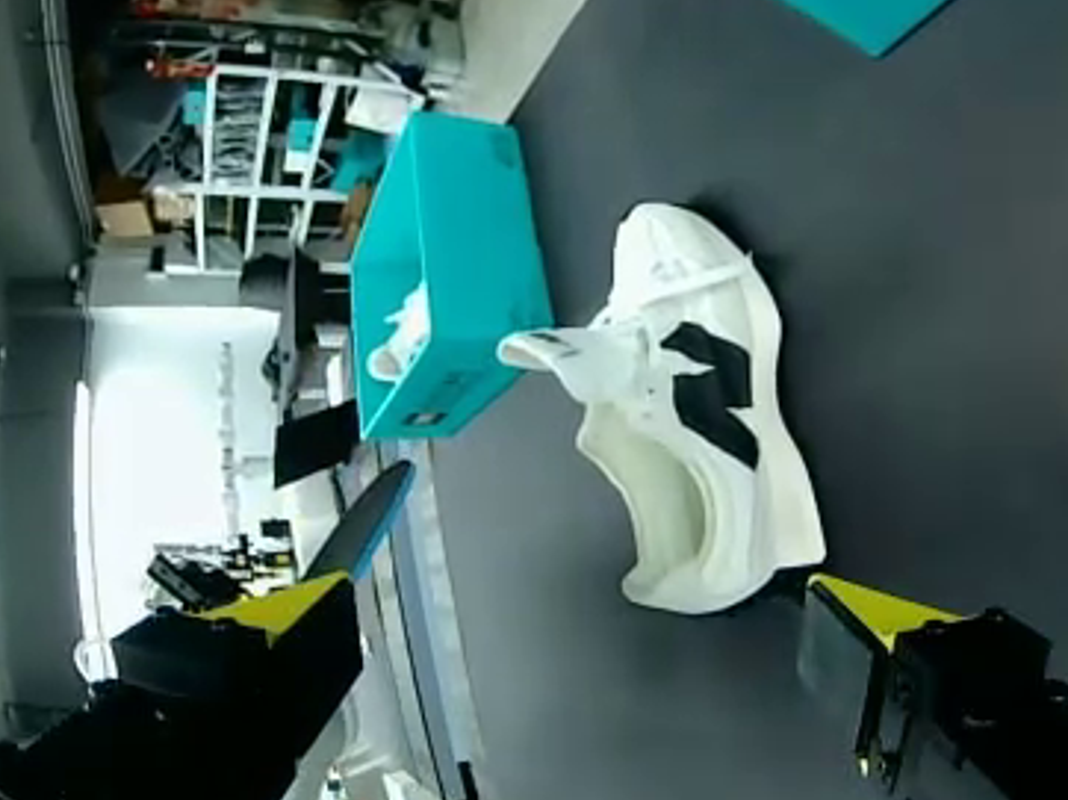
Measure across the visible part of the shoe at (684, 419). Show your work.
Actual span ≈ 21.3 cm
Opposite edges: (614, 286), (769, 578)
Span in pixels = sqrt((769 - 614)^2 + (578 - 286)^2) = 331 px
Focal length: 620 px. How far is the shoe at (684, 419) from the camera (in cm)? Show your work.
Distance from the camera = focal length * actual span / span in pixels = 620 * 21.3 / 331 = 39.9 cm
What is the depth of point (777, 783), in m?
0.372
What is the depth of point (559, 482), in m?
0.651
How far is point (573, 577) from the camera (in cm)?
62.3
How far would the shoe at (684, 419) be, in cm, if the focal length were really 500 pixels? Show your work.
Distance from the camera = focal length * actual span / span in pixels = 500 * 21.3 / 331 = 32.2 cm
